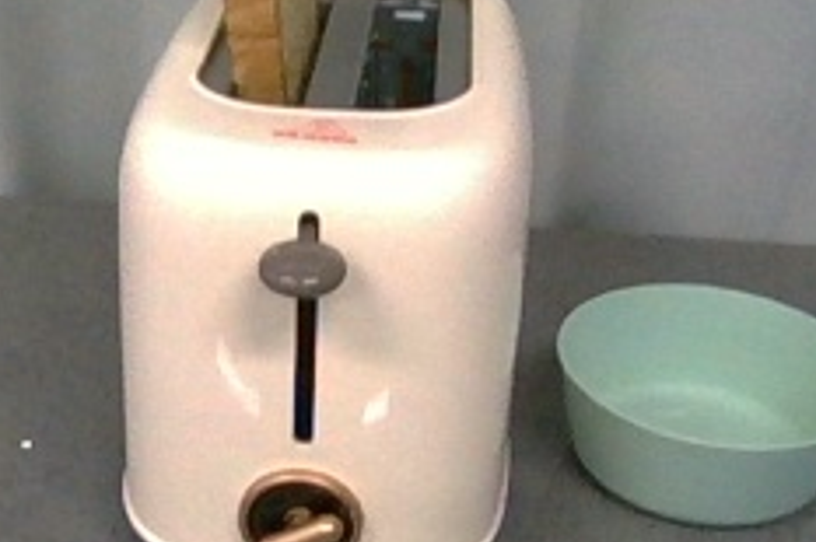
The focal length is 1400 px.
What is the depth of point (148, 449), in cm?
45.6
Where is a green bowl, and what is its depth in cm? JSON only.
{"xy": [712, 400], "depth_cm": 58.6}
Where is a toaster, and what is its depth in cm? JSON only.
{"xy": [316, 250], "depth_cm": 38.4}
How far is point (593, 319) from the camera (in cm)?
57.5
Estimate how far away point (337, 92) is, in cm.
45.1
